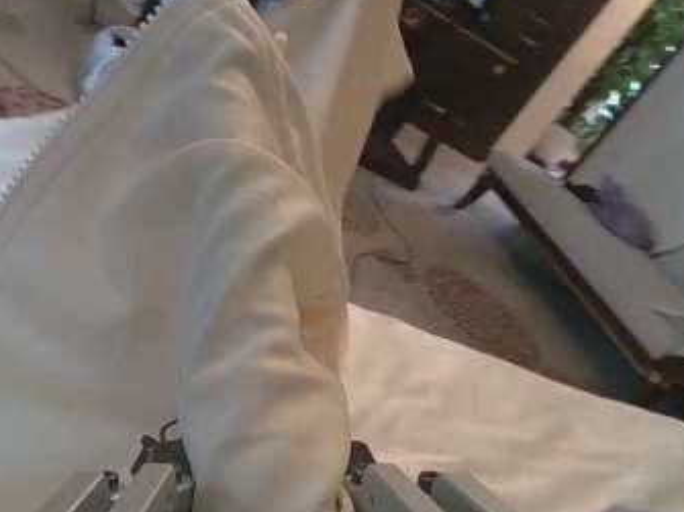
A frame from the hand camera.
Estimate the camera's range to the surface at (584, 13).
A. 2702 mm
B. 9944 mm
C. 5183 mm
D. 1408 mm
C
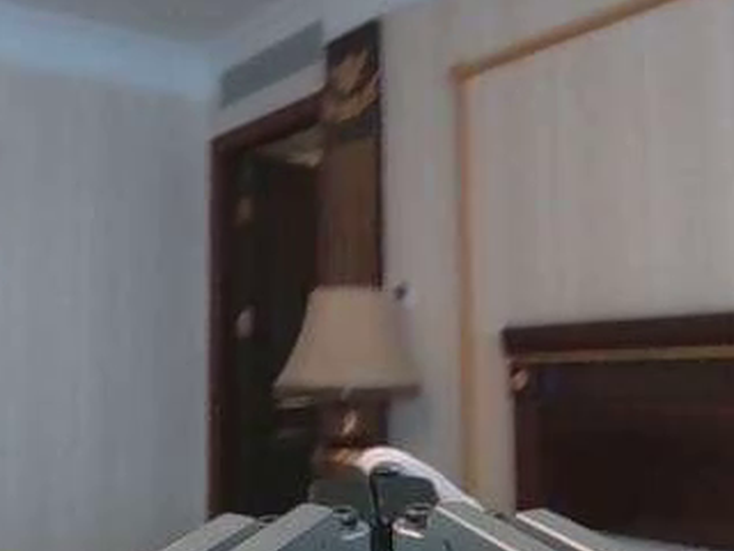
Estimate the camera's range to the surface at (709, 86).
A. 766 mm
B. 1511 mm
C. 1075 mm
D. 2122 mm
D
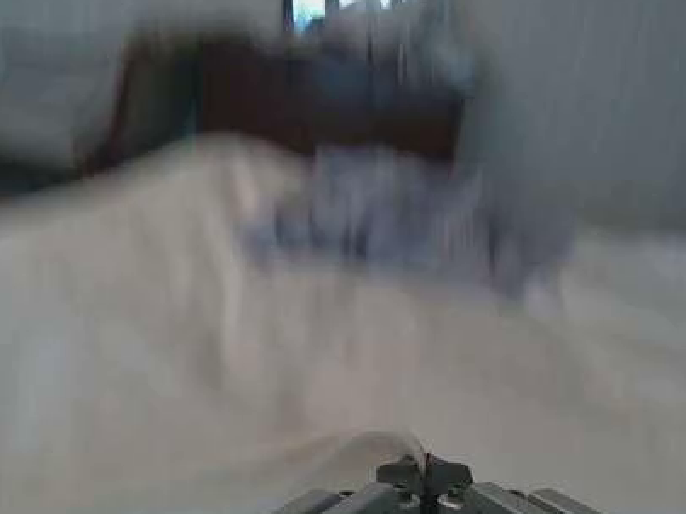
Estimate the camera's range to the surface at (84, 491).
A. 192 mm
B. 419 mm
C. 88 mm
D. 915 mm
B
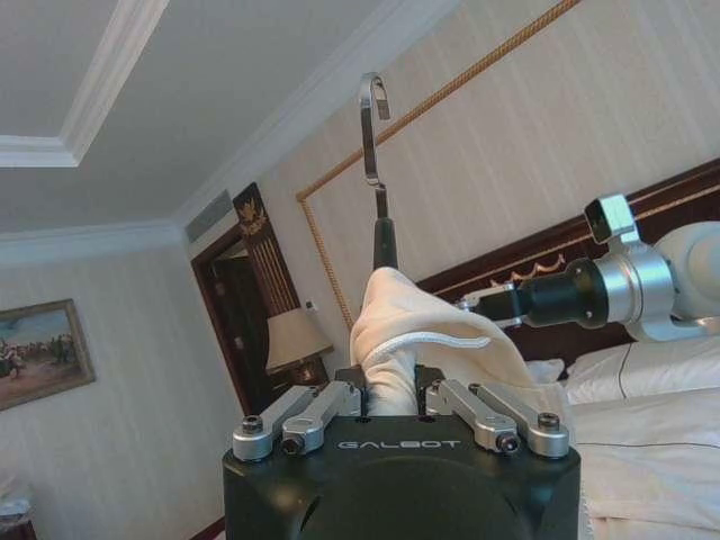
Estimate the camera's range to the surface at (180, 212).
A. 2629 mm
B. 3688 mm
B
